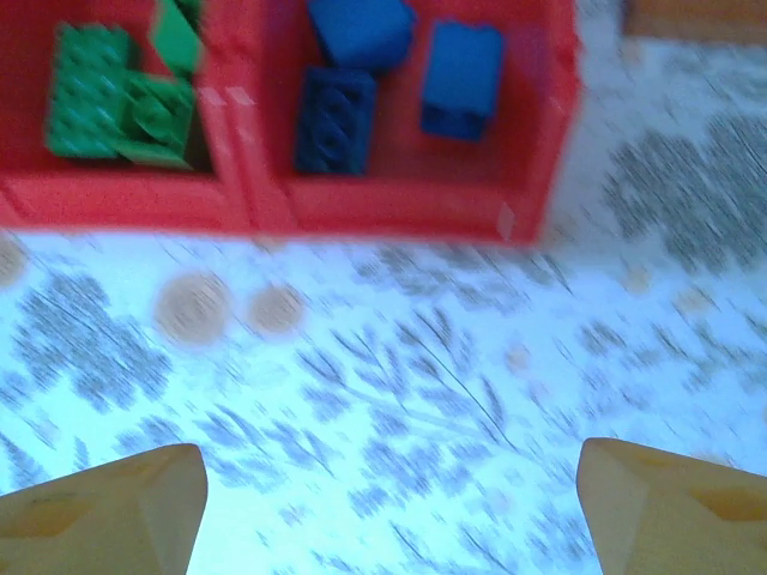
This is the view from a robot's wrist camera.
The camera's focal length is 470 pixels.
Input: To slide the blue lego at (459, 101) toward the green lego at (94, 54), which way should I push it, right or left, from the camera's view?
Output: left
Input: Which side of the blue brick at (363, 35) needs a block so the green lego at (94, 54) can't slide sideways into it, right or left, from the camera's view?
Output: left
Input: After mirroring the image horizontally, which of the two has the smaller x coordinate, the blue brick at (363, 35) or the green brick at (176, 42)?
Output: the blue brick
